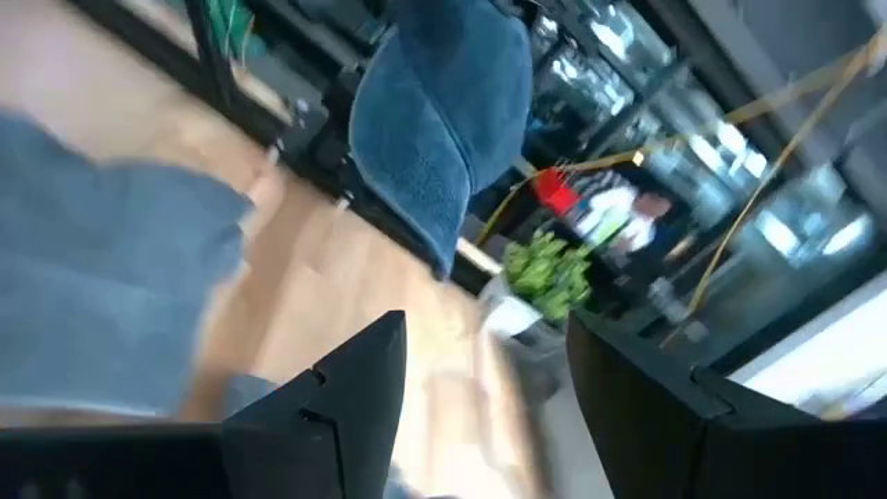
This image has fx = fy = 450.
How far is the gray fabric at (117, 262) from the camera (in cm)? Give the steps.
Actual span ≈ 14.5 cm
Endpoints: (109, 410), (124, 161)
Span in the image = √((124 - 109)² + (410 - 161)²) = 249 px
Depth = focal length × actual span / span in the image = 450 × 14.5 / 249 = 26.2 cm
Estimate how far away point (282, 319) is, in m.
0.391
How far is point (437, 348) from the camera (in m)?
0.536
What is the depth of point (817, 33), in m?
3.021
